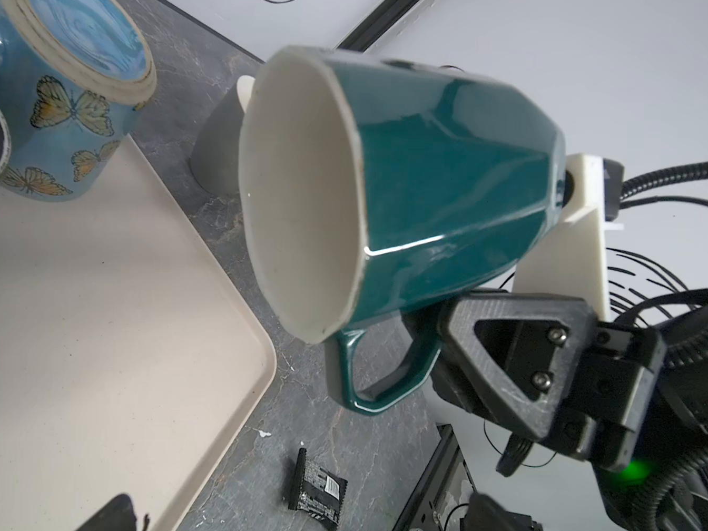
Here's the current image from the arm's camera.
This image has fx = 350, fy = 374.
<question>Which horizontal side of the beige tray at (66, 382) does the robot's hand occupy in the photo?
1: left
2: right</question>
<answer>2</answer>
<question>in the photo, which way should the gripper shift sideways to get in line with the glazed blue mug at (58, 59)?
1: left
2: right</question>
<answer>1</answer>
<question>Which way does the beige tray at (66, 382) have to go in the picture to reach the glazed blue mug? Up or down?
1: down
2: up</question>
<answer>2</answer>
